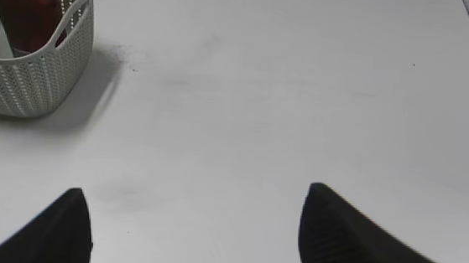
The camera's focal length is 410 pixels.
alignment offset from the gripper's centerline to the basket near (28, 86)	5.5 in to the left, 1.4 in down.
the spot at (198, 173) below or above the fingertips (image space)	Above.
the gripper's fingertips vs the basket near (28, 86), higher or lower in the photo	Lower.
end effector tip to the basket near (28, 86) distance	11.1 in.
